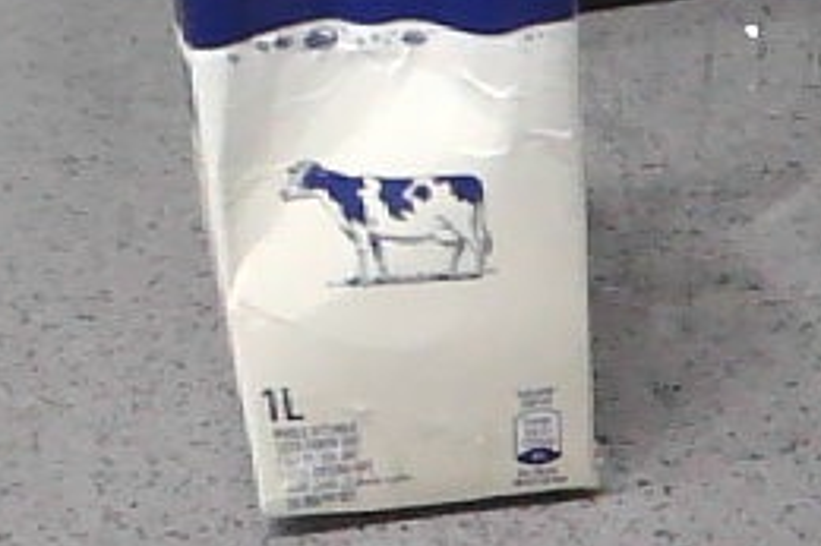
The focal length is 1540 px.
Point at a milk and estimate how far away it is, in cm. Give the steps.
Pixel: (380, 115)
Edges: (195, 110), (580, 97)
Span in pixels = √((580 - 195)² + (110 - 97)²) = 385 px
Actual span ≈ 7.0 cm
Distance = focal length · actual span / span in pixels = 1540 · 7.0 / 385 = 28.0 cm
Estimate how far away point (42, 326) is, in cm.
42.0
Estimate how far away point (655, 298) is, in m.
0.400
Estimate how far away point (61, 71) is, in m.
0.557
